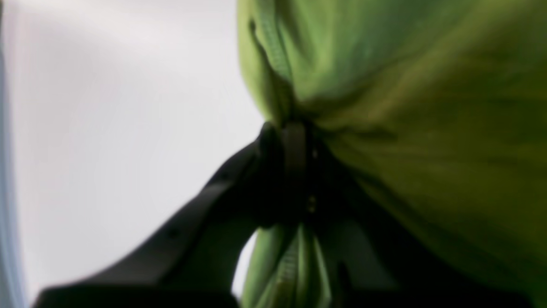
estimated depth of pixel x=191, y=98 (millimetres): 142
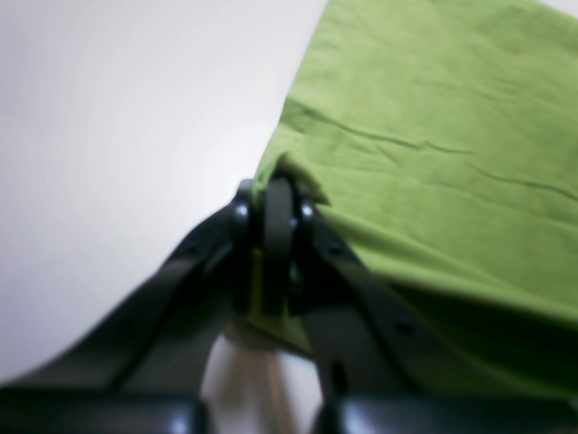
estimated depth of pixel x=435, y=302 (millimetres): 148
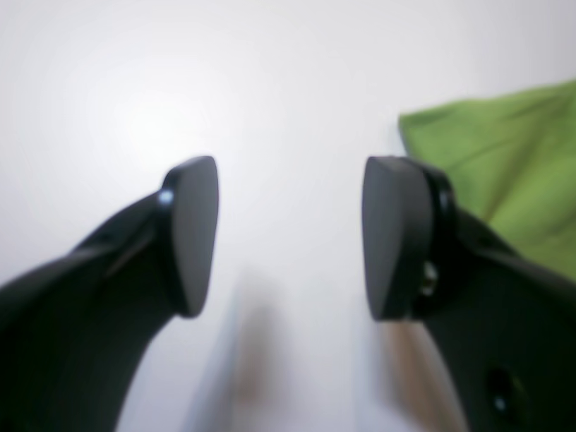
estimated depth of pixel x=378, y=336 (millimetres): 143
